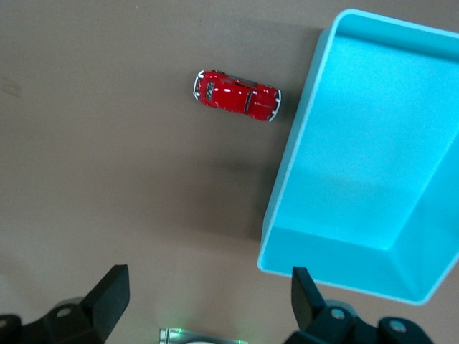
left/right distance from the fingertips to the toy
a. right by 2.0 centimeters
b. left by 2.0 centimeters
a.
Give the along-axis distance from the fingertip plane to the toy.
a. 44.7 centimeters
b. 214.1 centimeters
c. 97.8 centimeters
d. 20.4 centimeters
d.
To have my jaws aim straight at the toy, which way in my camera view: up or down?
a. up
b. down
a.
